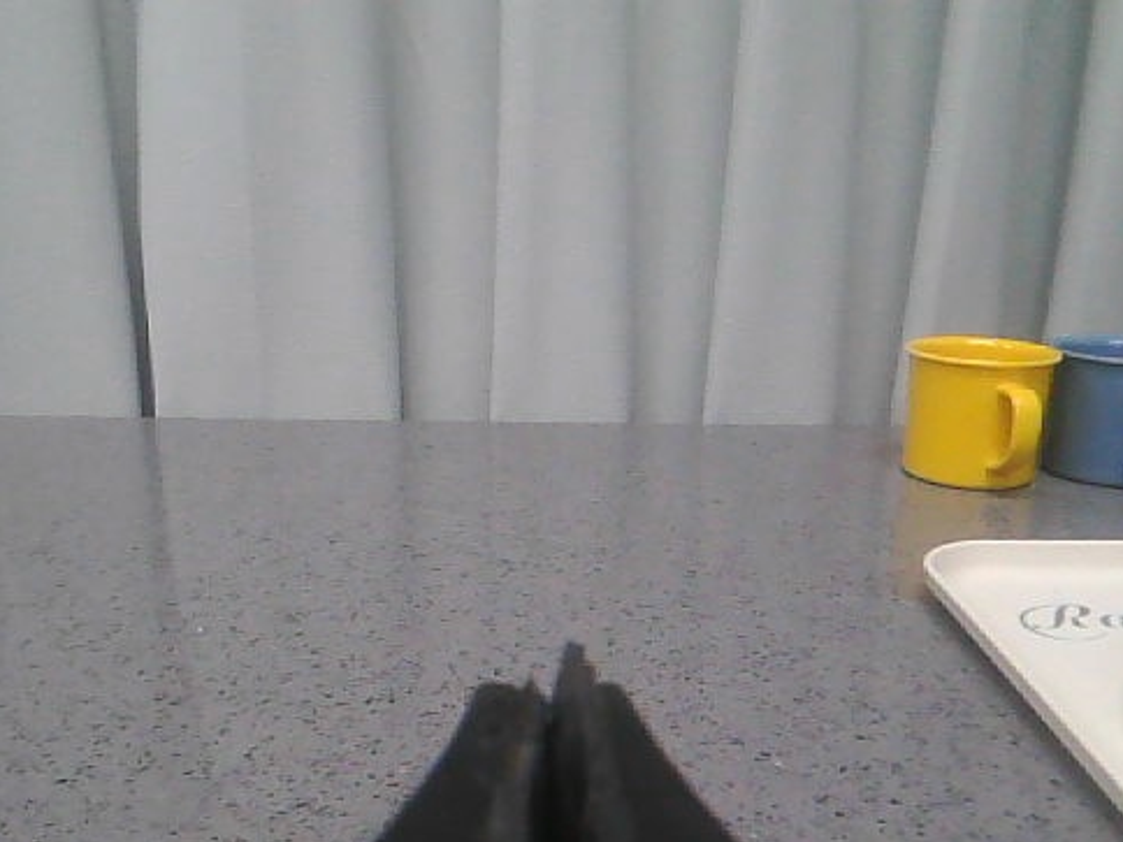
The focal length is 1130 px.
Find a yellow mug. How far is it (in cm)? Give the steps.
Position in the image: (977, 388)
Edge pixels: (907, 409), (1042, 415)
Span in pixels = √((1042 − 907)² + (415 − 409)²) = 135 px
Physical span ≈ 7.0 cm
Depth = focal length × physical span ÷ span in pixels = 1130 × 7.0 ÷ 135 = 58.6 cm
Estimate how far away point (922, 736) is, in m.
0.34
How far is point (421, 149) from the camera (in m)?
0.68
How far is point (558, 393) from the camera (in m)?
0.72
